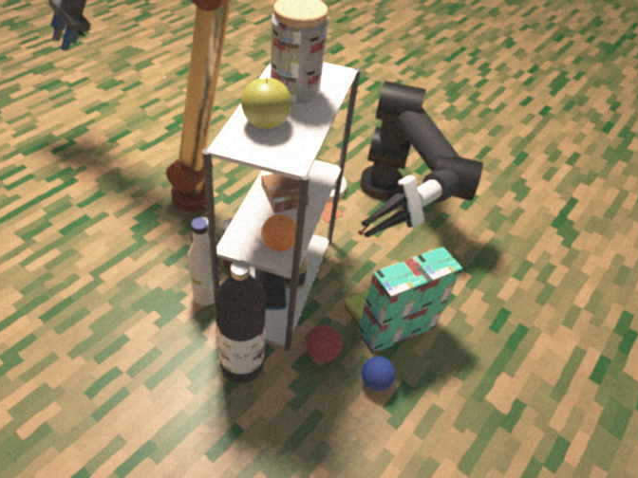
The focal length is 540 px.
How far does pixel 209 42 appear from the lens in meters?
1.014

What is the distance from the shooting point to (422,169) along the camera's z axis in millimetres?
1578

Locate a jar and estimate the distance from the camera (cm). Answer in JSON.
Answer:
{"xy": [299, 46], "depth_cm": 82.8}

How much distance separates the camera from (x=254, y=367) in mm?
1033

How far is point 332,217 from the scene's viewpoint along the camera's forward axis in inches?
50.17

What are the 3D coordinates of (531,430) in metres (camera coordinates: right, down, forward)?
(0.407, 0.368, 1.060)

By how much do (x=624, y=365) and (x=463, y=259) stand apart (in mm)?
400

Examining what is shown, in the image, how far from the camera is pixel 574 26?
232.8 centimetres

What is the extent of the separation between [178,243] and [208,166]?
0.525 m

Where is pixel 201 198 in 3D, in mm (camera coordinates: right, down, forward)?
(-301, -104, 1357)

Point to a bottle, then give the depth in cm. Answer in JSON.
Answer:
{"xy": [241, 324], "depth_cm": 90.8}

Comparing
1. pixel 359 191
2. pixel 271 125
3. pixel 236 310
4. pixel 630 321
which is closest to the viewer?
pixel 271 125

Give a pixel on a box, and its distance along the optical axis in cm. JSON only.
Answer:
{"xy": [407, 299], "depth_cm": 103.1}

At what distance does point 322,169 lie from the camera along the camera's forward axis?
115.9 centimetres

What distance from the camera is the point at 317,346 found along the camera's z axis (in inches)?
42.08

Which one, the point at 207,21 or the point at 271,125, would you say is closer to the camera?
the point at 271,125

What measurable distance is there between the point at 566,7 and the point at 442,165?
1733mm

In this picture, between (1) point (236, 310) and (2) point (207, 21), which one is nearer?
(1) point (236, 310)

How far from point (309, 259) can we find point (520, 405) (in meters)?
0.544

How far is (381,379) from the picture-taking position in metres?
1.037
